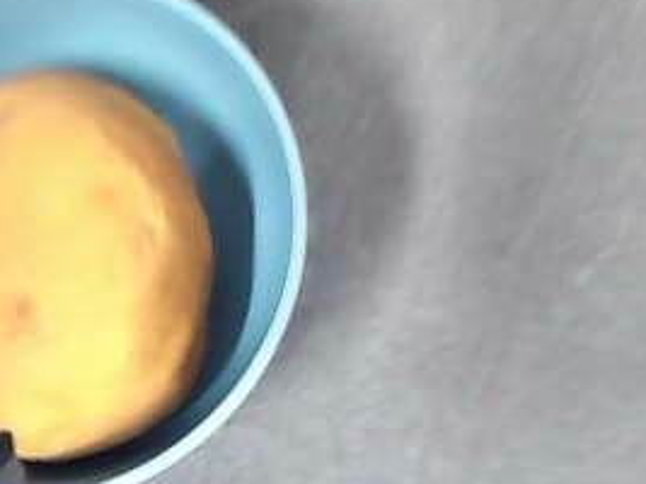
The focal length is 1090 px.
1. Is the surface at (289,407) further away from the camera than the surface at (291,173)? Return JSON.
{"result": true}
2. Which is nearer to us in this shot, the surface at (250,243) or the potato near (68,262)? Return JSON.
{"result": "potato near (68,262)"}
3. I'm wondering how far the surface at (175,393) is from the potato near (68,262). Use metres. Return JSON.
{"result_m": 0.040}
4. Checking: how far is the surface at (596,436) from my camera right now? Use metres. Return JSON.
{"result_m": 0.269}
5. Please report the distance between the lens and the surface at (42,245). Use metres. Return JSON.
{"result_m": 0.237}
